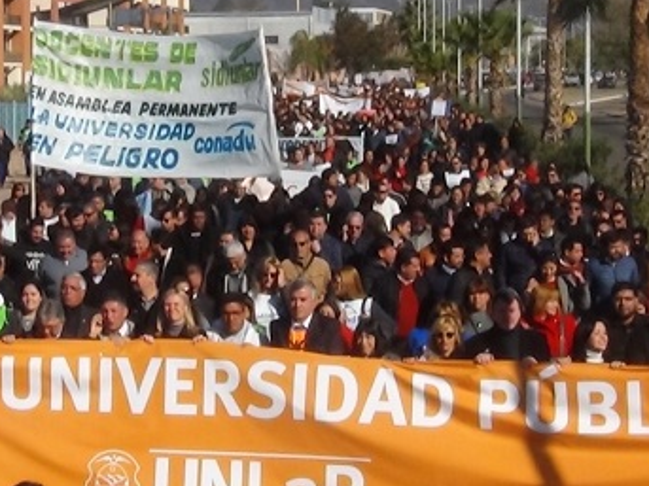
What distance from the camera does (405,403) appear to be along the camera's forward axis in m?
8.55

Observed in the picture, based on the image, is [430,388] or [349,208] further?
[349,208]

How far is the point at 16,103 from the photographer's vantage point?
182 feet

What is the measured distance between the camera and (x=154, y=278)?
37.1 feet

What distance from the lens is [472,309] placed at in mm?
10951

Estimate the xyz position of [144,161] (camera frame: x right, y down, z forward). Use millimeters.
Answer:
(-1291, -585, 13935)

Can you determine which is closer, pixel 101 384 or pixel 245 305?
pixel 101 384

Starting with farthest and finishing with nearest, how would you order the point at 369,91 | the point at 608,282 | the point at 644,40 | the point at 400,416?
the point at 369,91
the point at 644,40
the point at 608,282
the point at 400,416

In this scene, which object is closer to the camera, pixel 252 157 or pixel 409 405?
pixel 409 405

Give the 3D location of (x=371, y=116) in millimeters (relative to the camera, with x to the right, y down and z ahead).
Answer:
(1104, -2963, 45501)

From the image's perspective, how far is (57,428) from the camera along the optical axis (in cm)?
867

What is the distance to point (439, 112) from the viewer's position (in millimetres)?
47983

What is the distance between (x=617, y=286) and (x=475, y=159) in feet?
49.6

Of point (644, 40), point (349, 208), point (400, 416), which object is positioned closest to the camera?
point (400, 416)

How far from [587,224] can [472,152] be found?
13.5 metres

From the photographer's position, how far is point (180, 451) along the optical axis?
8.62m

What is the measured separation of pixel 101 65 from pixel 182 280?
276 cm

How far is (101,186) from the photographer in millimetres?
20084

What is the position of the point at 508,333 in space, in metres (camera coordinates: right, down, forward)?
(0.93, 0.46, 9.89)

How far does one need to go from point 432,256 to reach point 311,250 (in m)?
0.89

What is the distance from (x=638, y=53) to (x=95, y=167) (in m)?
16.8

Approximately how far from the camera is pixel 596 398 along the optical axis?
8.47 meters

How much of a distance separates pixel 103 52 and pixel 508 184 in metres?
7.77
